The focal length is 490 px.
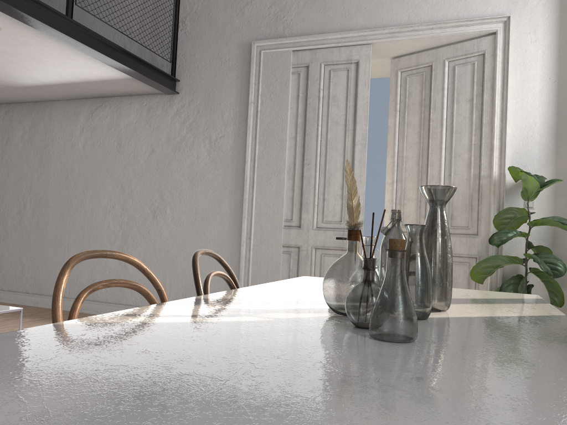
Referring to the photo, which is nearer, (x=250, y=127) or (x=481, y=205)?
(x=481, y=205)

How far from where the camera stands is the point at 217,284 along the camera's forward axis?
16.4ft

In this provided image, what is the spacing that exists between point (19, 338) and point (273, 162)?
4.07m

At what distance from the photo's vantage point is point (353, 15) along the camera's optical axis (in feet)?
15.2

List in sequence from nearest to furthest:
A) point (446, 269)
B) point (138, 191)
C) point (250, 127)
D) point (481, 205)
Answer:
point (446, 269) < point (481, 205) < point (250, 127) < point (138, 191)

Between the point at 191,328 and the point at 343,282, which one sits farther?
the point at 343,282

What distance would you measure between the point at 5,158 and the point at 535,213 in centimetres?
596

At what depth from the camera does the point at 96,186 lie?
18.4ft

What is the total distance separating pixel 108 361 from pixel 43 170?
19.1 ft

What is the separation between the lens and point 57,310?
1.19 m

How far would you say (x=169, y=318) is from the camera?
114 cm

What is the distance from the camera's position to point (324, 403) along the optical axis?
613 millimetres

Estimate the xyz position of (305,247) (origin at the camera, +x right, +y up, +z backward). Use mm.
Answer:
(210, -296, -4705)

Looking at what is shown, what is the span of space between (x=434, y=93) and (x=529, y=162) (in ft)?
3.51

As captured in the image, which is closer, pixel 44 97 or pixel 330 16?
pixel 330 16

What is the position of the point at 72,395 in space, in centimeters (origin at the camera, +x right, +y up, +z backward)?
(-25, -22, -59)

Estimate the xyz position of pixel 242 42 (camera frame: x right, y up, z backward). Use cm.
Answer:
(-42, 179, -504)

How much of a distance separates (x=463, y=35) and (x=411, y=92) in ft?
2.24

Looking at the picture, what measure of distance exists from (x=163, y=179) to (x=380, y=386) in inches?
191

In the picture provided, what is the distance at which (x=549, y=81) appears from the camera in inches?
158

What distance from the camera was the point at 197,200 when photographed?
5130mm

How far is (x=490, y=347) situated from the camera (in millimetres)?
999

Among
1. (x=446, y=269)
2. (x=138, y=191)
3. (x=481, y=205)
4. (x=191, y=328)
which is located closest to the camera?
(x=191, y=328)
